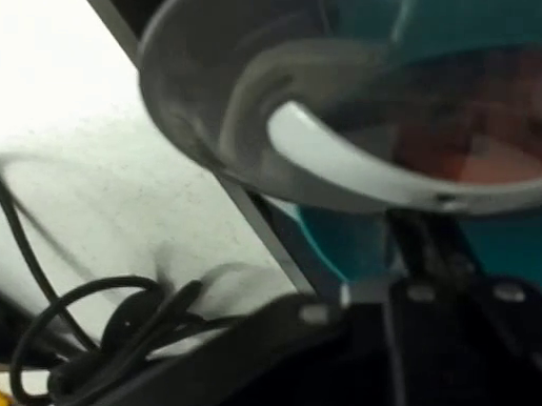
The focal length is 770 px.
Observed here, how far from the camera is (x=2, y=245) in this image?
44.5 centimetres

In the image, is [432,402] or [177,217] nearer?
[432,402]

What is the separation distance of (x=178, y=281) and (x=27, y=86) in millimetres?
148

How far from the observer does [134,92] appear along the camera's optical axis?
30.9 centimetres

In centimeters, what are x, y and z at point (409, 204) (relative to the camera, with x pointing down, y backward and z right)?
(0.0, -15.9, 2.9)

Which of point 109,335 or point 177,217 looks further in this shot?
point 109,335

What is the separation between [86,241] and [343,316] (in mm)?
314

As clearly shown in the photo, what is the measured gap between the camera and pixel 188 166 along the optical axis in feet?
1.115

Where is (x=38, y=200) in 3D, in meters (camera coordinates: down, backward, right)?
(-0.002, -0.397, -0.119)

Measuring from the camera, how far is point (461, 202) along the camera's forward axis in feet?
0.510

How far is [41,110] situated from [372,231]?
0.188 meters

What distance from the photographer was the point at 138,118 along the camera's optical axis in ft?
1.057

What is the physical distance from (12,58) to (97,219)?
0.361 ft

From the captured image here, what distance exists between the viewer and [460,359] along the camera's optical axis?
0.102 metres

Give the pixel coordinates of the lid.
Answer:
(482, 6)

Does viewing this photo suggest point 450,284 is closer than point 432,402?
No

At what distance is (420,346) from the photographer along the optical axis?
0.106m

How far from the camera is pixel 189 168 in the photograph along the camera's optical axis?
0.341 m
